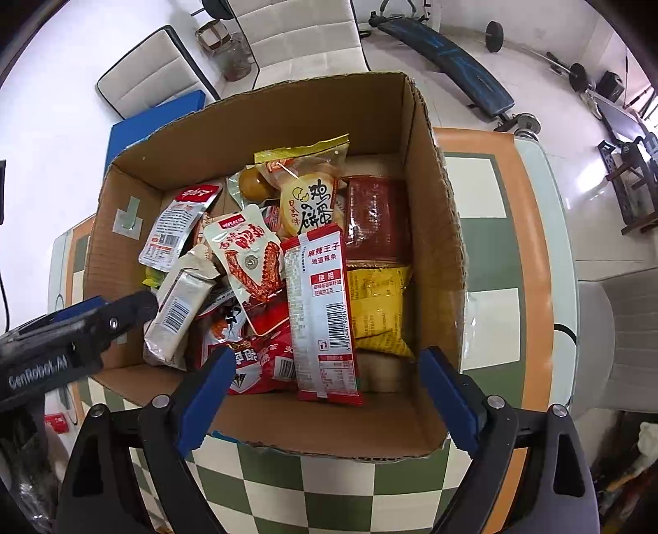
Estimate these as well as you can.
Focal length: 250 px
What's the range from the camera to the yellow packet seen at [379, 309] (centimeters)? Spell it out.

twenty centimetres

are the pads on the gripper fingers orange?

no, they're blue

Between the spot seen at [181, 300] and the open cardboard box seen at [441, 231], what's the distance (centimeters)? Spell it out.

twenty-two centimetres

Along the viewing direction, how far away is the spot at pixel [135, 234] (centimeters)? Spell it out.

twenty-six centimetres

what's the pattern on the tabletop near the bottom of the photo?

green and white checks

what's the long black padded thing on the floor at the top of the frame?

It looks like a workout bench.

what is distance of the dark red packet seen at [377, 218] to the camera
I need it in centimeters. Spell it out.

twenty-three centimetres

